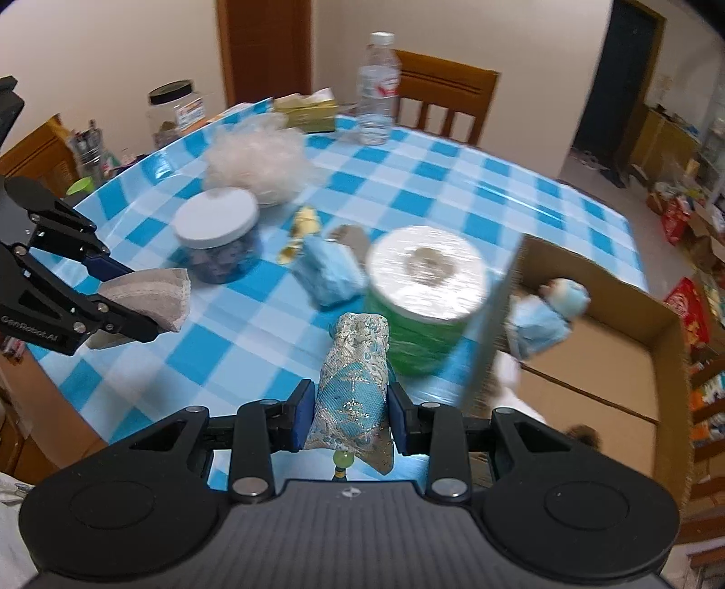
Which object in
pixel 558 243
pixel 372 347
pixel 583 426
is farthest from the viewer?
pixel 558 243

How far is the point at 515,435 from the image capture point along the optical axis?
0.254ft

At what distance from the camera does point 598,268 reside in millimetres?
299

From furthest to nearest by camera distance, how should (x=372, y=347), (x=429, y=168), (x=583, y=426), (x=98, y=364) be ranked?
(x=429, y=168) → (x=98, y=364) → (x=583, y=426) → (x=372, y=347)

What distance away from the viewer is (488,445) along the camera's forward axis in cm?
9.1

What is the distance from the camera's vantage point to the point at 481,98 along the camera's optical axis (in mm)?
744

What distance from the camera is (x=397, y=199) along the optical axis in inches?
18.53

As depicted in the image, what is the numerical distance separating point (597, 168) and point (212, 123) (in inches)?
130.34

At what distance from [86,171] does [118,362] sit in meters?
0.36

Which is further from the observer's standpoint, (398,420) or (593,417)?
(593,417)

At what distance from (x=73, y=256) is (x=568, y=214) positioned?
2.192 feet

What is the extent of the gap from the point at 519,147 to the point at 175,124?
1.97 meters

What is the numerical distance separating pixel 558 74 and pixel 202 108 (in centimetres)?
187.8

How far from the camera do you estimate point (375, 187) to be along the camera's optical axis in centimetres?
48.7

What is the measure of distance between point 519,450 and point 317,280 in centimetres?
29.5

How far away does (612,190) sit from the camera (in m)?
2.17

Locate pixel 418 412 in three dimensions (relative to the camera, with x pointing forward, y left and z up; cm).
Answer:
(11.0, -2.2, -3.4)

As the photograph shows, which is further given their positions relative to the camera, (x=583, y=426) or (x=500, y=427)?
(x=583, y=426)

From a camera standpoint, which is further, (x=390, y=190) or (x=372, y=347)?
(x=390, y=190)

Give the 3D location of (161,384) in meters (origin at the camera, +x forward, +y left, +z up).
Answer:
(0.287, 0.186, -0.072)

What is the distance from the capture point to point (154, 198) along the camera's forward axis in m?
0.47

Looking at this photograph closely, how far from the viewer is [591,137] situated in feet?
8.55

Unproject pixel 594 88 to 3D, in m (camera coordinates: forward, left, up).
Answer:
(2.219, -2.496, 2.294)
